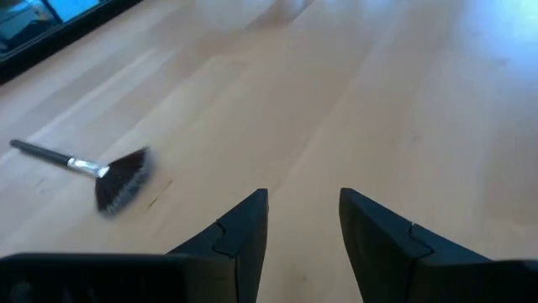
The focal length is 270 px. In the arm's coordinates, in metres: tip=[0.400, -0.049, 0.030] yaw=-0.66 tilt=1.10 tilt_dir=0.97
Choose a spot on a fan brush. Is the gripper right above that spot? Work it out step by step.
Fan brush: at (113, 176)
Spot straight below the gripper: (301, 243)
Gap right in the image ≈ -0.121 m
Gap up in the image ≈ 0.053 m
Image right, in the arm's axes = (cos(yaw), sin(yaw)) = (cos(-0.66), sin(-0.66)) = (0.790, -0.613)
Image up, in the arm's axes = (-sin(yaw), cos(yaw)) = (0.613, 0.790)
Move = gap right * image right + gap up * image up = -0.121 * (0.790, -0.613) + 0.053 * (0.613, 0.790) = (-0.063, 0.116) m
New position = tip + move = (0.400, -0.049) + (-0.063, 0.116) = (0.337, 0.067) m
Length of the move = sqrt((-0.063)^2 + 0.116^2) = 0.132 m
Lined up (within 0.02 m)? 0.132 >= 0.02, so no
